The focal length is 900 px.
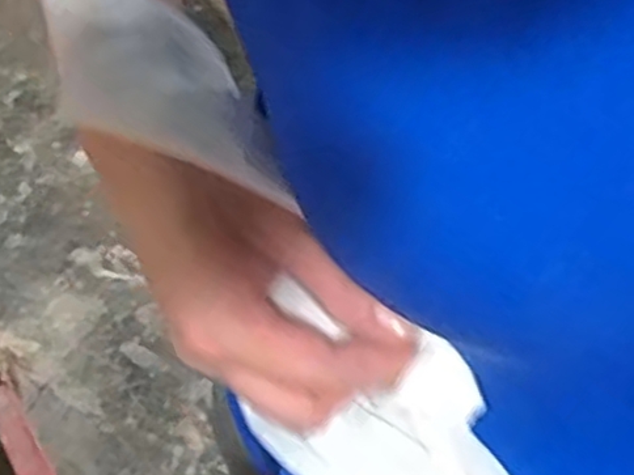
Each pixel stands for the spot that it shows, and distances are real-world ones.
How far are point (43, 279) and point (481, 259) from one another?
1308mm

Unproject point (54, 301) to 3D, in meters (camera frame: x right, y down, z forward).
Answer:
(-0.418, 0.101, 1.384)

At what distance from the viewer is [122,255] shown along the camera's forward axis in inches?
56.01

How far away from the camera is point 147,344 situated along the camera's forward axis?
1356 mm

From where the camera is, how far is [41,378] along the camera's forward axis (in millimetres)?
1299

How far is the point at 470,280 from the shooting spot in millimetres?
196

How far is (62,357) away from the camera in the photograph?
1.328 meters

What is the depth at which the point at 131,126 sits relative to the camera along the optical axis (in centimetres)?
27.9

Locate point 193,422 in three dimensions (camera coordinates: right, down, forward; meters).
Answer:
(-0.181, 0.269, 1.283)

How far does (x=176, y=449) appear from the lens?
1.258 m

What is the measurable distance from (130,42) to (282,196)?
0.077 metres

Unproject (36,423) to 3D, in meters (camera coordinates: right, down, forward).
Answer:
(-0.412, 0.273, 1.265)

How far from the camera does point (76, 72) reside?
296mm

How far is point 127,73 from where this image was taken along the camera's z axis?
0.959 ft

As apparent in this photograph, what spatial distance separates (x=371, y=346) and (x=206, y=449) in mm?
1030

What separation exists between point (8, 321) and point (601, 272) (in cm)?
130.1

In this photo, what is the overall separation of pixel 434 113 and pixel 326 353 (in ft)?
0.371

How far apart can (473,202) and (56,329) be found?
1.258 metres
